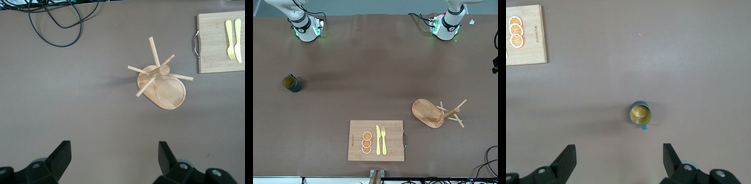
The cup at <639, 113> sits 65 centimeters from the camera.
The distance between the camera and pixel <629, 122> comes out to 66 centimeters.
From the look of it, pixel <514, 11> is 62 centimeters from the camera.
The depth of pixel <576, 28> is 63 centimeters.
